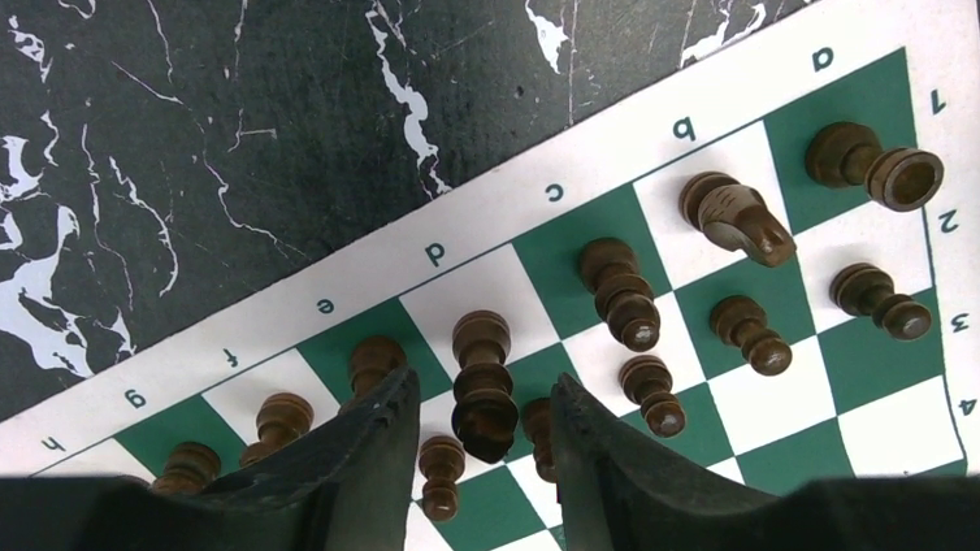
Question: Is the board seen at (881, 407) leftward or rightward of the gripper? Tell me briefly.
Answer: Looks like right.

